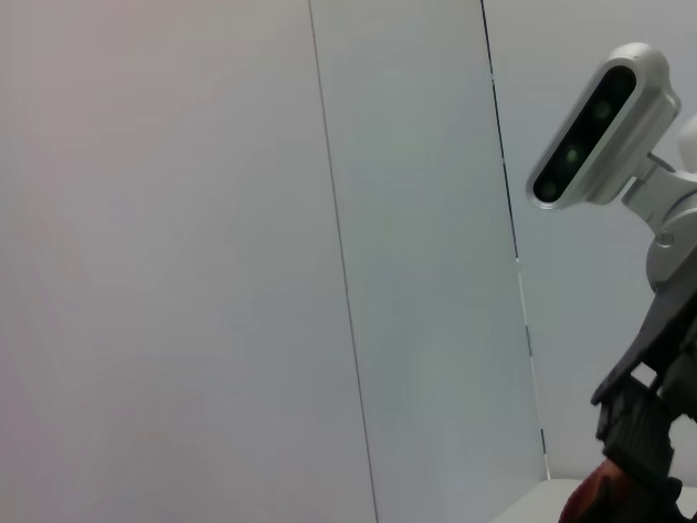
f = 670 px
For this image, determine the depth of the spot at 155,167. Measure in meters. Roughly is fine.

That's 0.55 meters.

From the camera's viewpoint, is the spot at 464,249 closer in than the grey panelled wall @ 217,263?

No

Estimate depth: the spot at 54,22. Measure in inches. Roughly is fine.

Its depth is about 20 inches.

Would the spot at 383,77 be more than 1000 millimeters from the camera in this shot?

No

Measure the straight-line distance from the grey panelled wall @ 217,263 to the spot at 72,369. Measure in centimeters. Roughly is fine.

They're about 15 centimeters apart.

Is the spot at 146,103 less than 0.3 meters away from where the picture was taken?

No

